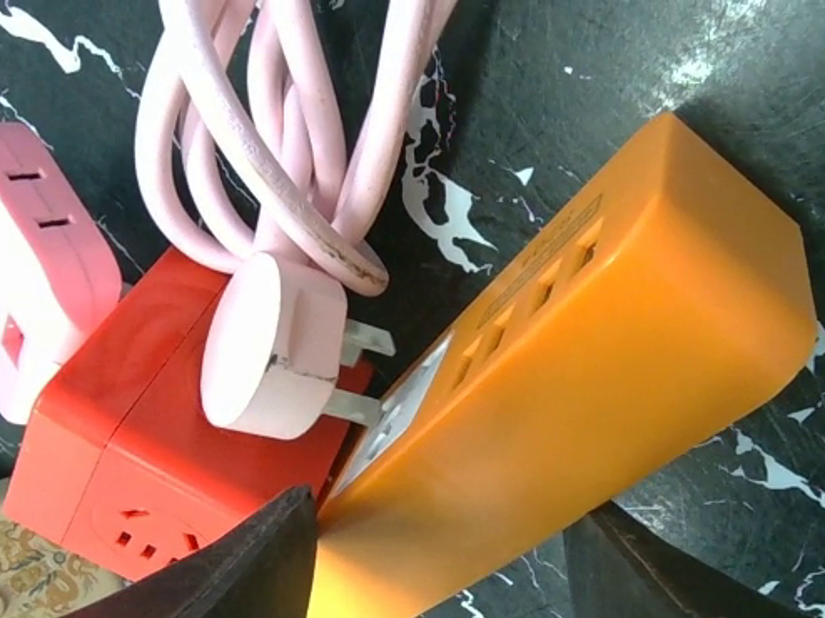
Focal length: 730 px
Operator: From the gripper, is the pink plug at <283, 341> toward the right or left edge of the image?
Robot: Left
Operator: Imagine someone sliding the orange block at <136, 483> over to the pink plug. Right or left, in the image?
Robot: Right
Operator: The orange block at <136, 483> doesn't move. Which direction in the frame, up or down, does the pink plug have to travel to reach it?
Robot: Down
